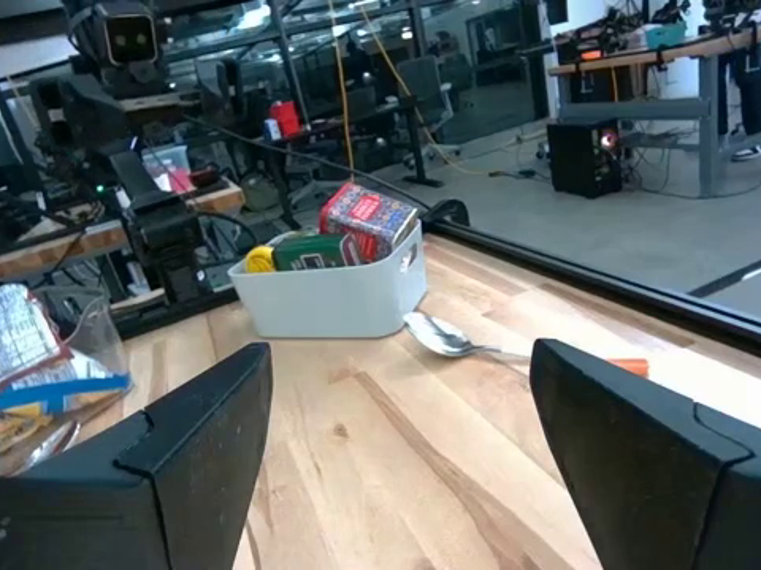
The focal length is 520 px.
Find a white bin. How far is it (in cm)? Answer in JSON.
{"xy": [328, 296], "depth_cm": 51.9}
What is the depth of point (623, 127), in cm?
332.5
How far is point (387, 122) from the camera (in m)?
4.879
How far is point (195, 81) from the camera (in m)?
0.489
